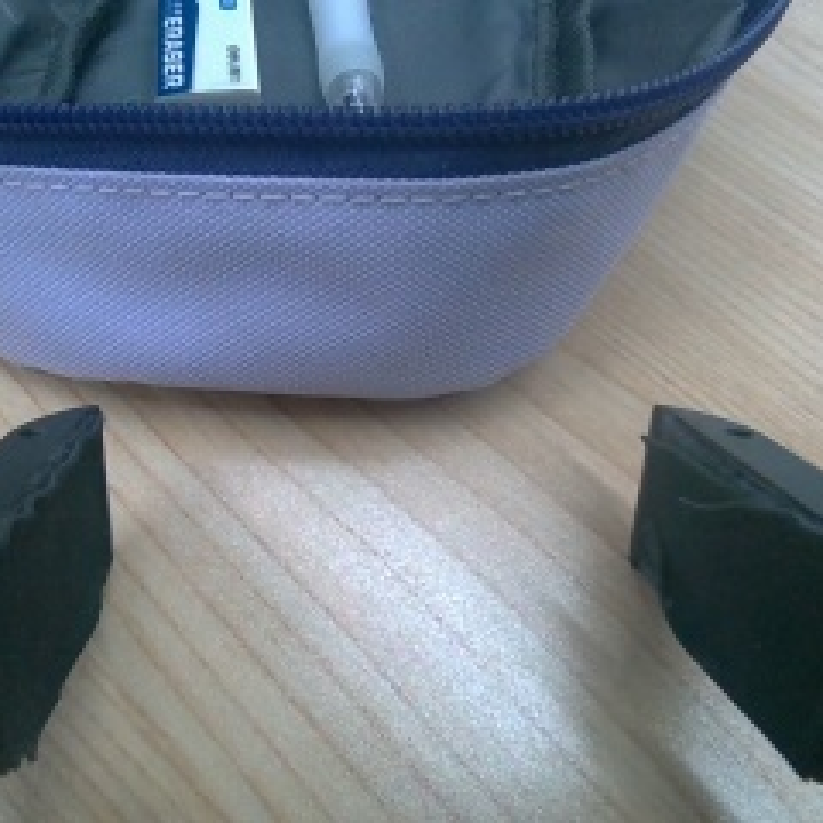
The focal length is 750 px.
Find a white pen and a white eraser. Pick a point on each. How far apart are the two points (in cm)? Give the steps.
White pen: pixel (351, 66), depth ≈ 13.0 cm
White eraser: pixel (221, 56), depth ≈ 12.9 cm
Gap across the image ≈ 2.3 cm
Depth gap = 13.0 − 12.9 = 0.1 cm
Straight-line distance = √(gap across the image² + depth gap²) = √(2.3² + 0.1²) = 2.3 cm
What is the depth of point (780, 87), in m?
0.151
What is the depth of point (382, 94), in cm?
13.0
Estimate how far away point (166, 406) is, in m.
0.115
